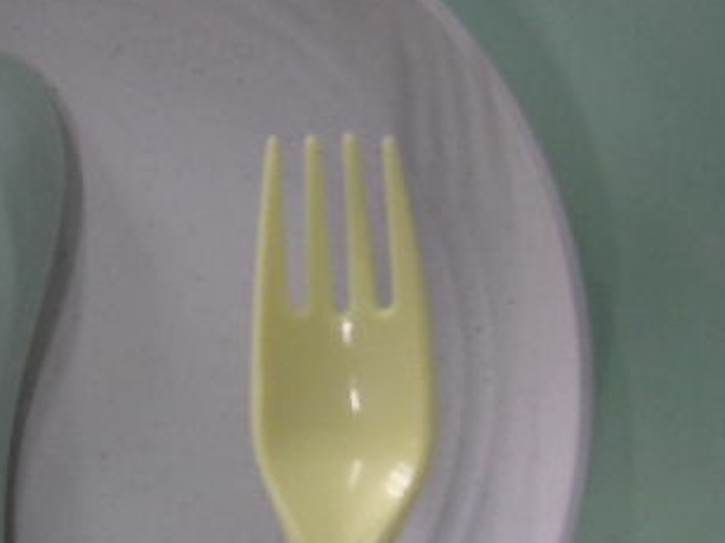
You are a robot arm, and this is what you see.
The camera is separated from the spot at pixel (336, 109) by 20.4 cm.
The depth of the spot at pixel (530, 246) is 19.2 cm.
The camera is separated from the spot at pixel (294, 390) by 15.0 cm.
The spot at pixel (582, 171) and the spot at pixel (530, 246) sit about 3.3 cm from each other.
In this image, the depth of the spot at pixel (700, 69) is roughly 21.7 cm.
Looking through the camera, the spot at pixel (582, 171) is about 21.7 cm away.
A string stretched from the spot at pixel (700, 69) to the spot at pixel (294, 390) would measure 11.4 cm.
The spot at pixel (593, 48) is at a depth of 21.6 cm.
